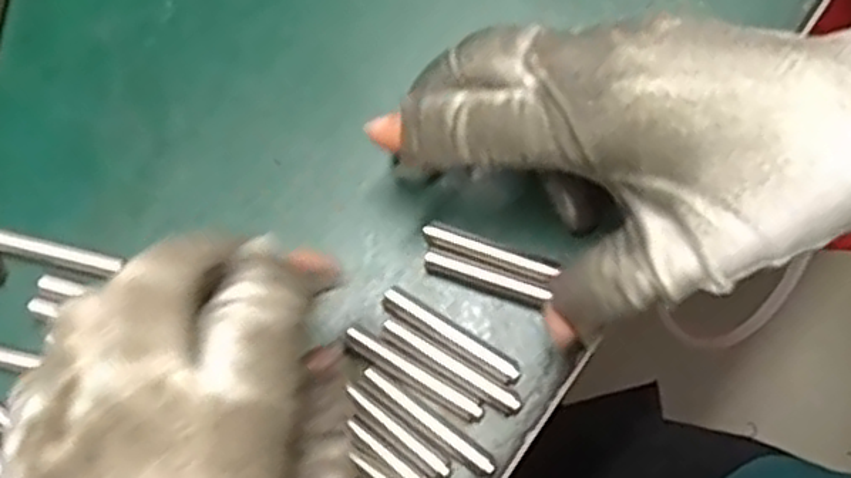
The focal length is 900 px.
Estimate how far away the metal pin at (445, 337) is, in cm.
28.4
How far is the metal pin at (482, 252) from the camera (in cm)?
29.0
